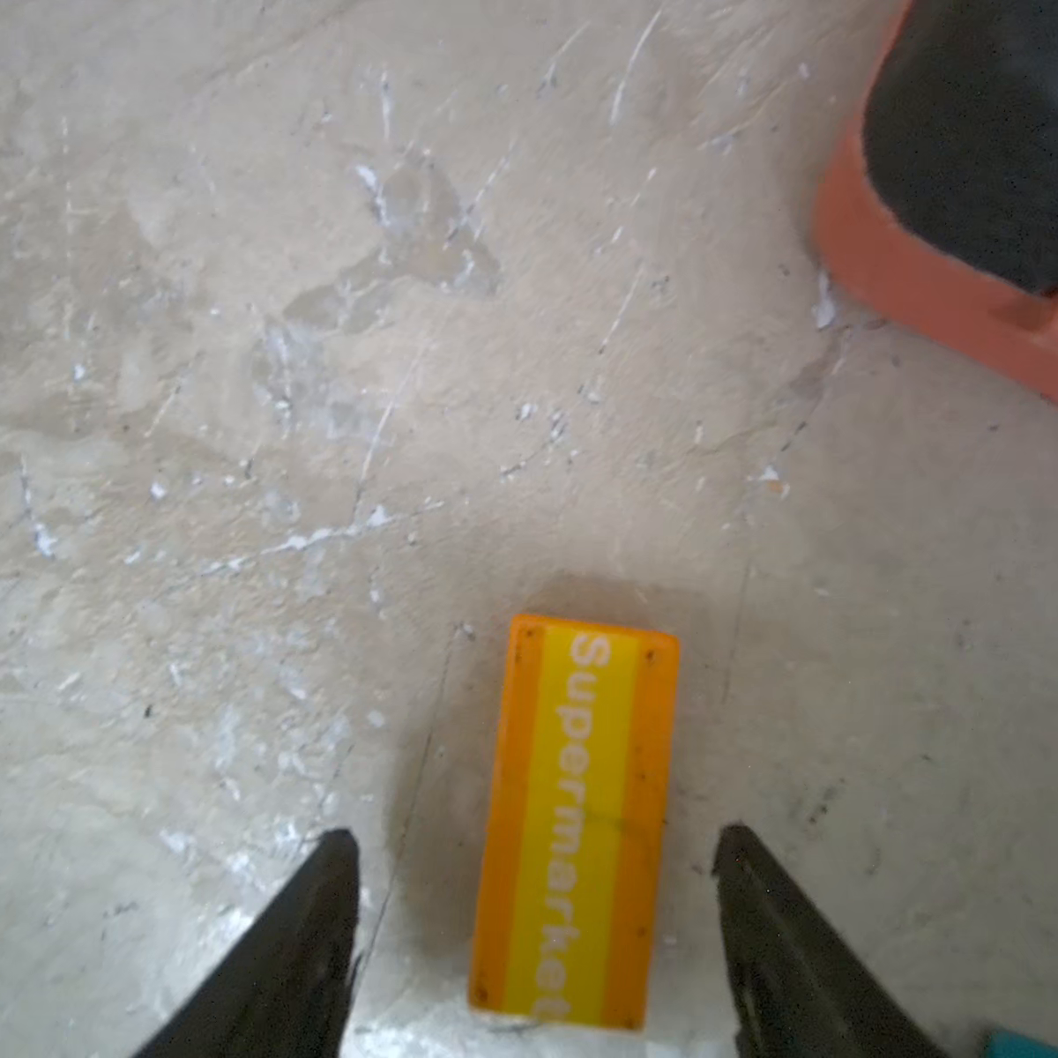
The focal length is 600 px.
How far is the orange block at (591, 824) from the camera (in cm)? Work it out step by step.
Actual span ≈ 2.8 cm
Edges: (488, 814), (662, 831)
Span in the image = √((662 - 488)² + (831 - 814)²) = 175 px
Distance from the camera = focal length × actual span / span in the image = 600 × 2.8 / 175 = 9.6 cm
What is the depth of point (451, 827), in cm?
10.9
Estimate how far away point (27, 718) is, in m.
0.11
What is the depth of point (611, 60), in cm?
12.8
